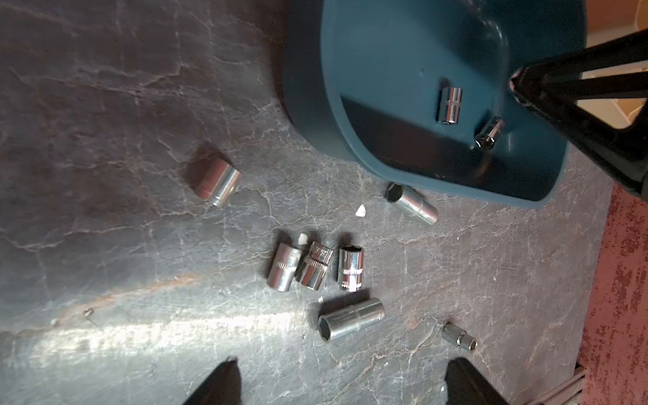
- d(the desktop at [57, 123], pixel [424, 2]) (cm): 23
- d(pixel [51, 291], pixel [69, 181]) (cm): 4
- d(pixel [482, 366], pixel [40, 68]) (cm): 43
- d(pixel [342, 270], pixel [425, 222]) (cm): 8
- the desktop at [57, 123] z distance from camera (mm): 125
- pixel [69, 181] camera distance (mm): 129
